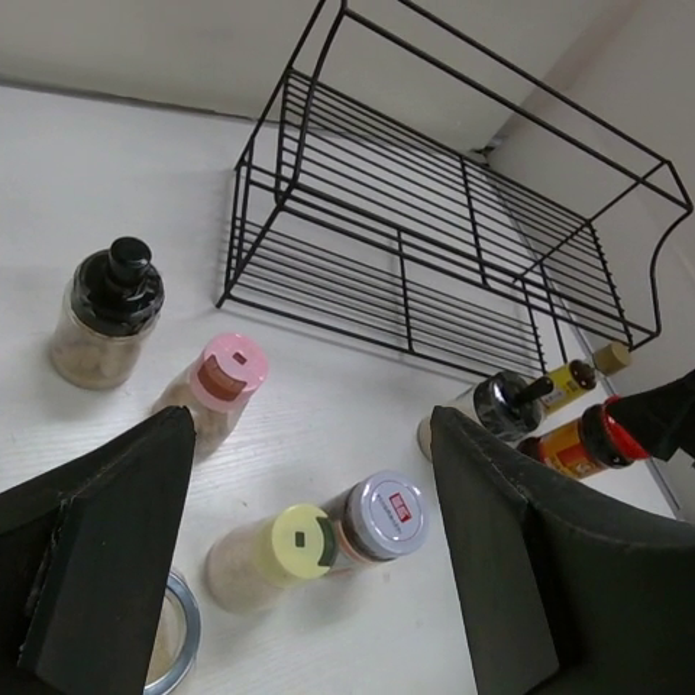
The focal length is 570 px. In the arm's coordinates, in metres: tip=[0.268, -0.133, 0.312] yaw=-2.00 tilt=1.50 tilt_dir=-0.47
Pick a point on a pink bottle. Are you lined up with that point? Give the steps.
Pink bottle: at (220, 382)
Where the gripper would land if lowered straight down: (107, 611)
Error right in the image ≈ 0.030 m
Error up in the image ≈ 0.130 m
Image right, in the arm's axes = (cos(yaw), sin(yaw)) = (cos(-2.00), sin(-2.00)) = (-0.416, -0.909)
Image up, in the arm's axes = (-sin(yaw), cos(yaw)) = (0.909, -0.416)
Move = error right × image right + error up × image up = 0.030 × (-0.416, -0.909) + 0.130 × (0.909, -0.416) = (0.106, -0.081) m
New position = tip + move = (0.268, -0.133) + (0.106, -0.081) = (0.374, -0.214) m
Distance to move = √(0.106² + (-0.081)²) = 0.133 m
Lined up (within 0.02 m)? 0.133 ≥ 0.02, so no
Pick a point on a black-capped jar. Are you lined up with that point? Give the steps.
Black-capped jar: at (115, 296)
Where the gripper would land if lowered straight down: (107, 611)
Error right in the image ≈ -0.050 m
Error up in the image ≈ 0.169 m
Image right, in the arm's axes = (cos(yaw), sin(yaw)) = (cos(-2.00), sin(-2.00)) = (-0.416, -0.909)
Image up, in the arm's axes = (-sin(yaw), cos(yaw)) = (0.909, -0.416)
Move = error right × image right + error up × image up = -0.050 × (-0.416, -0.909) + 0.169 × (0.909, -0.416) = (0.174, -0.025) m
New position = tip + move = (0.268, -0.133) + (0.174, -0.025) = (0.442, -0.158) m
Distance to move = √(0.174² + (-0.025)²) = 0.176 m
Lined up (within 0.02 m)? 0.176 ≥ 0.02, so no
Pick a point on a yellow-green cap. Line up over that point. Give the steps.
Yellow-green cap: at (294, 543)
Where the gripper would land if lowered straight down: (107, 611)
Error right in the image ≈ 0.088 m
Error up in the image ≈ 0.031 m
Image right, in the arm's axes = (cos(yaw), sin(yaw)) = (cos(-2.00), sin(-2.00)) = (-0.416, -0.909)
Image up, in the arm's axes = (-sin(yaw), cos(yaw)) = (0.909, -0.416)
Move = error right × image right + error up × image up = 0.088 × (-0.416, -0.909) + 0.031 × (0.909, -0.416) = (-0.008, -0.093) m
New position = tip + move = (0.268, -0.133) + (-0.008, -0.093) = (0.260, -0.226) m
Distance to move = √((-0.008)² + (-0.093)²) = 0.093 m
Lined up already (within 0.02 m)? 0.093 ≥ 0.02, so no
